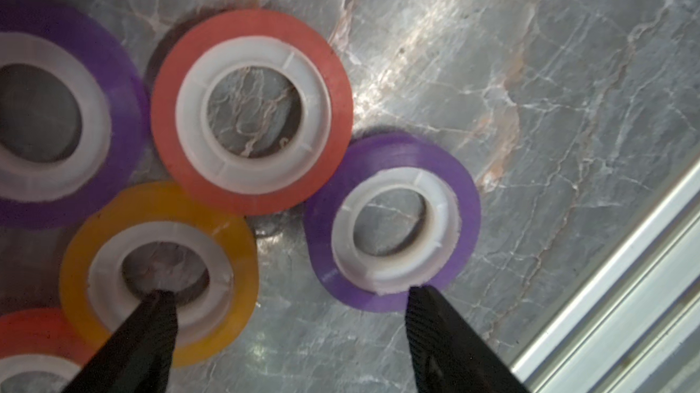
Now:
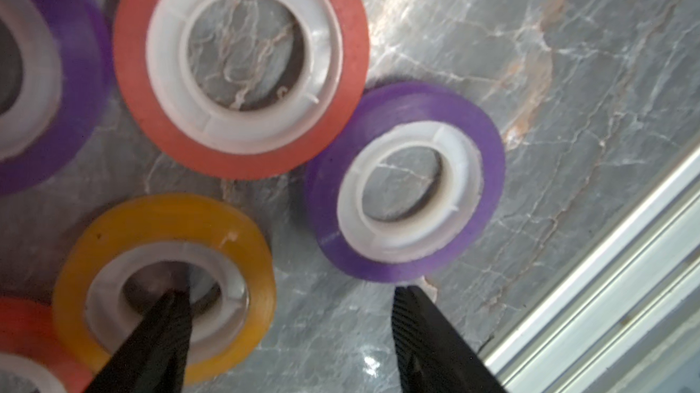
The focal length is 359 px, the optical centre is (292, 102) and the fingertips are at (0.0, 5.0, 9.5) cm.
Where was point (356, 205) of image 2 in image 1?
[348, 240]
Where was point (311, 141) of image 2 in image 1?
[308, 183]
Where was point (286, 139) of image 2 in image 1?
[287, 181]
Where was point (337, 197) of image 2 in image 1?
[331, 231]
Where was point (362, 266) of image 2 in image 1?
[357, 297]
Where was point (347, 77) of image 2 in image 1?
[335, 131]
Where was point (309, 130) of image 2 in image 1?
[305, 173]
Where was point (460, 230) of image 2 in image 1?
[444, 264]
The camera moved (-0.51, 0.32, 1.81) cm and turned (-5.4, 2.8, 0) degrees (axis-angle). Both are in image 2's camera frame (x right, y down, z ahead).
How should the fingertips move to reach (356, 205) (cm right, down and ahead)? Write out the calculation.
In image 1: (348, 240)
Lens distortion: small
With the camera's turn undone = (348, 240) rotated by (5.4, -2.8, 0) degrees = (329, 202)
Parallax in x = 329 - 356 = -27 px
Pixels from centre = 329 - 292 = 37 px
Depth = (focal length · move right - pixels from centre · move ahead) / parallax = (359 · (-0.51) - 37 · 1.81) / (-27) = (-183.09 - 66.97) / (-27) = -250.06 / (-27) = 9.3 cm
Right of the camera ≈ 1.7 cm
Down from the camera ≈ 2.5 cm
Offset = (right, down, depth) - fingertips = (1.7, 2.5, 9.3) - (0.0, 5.0, 9.5) = (1.7, -2.5, -0.2) cm
If I closed now, would that point be between the fingertips? no
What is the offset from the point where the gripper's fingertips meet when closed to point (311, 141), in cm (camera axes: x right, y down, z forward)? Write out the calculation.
In image 1: (308, 183)
Lens distortion: small
With the camera's turn undone = (308, 183) rotated by (5.4, -2.8, 0) degrees = (290, 148)
Parallax in x = 290 - 311 = -21 px
Pixels from centre = 290 - 292 = -2 px
Depth = (focal length · move right - pixels from centre · move ahead) / parallax = (359 · (-0.51) - (-2) · 1.81) / (-21) = (-183.09 - (-3.62)) / (-21) = -179.47 / (-21) = 8.5 cm
Right of the camera = (x - centre x) · depth / focal length = (311 - 292) · 8.5 / 359 = 0.4 cm
Down from the camera = (y - centre y) · depth / focal length = (141 - 102) · 8.5 / 359 = 0.9 cm
Offset = (right, down, depth) - fingertips = (0.4, 0.9, 8.5) - (0.0, 5.0, 9.5) = (0.4, -4.1, -1.0) cm
If I closed now, would that point be between the fingertips? no
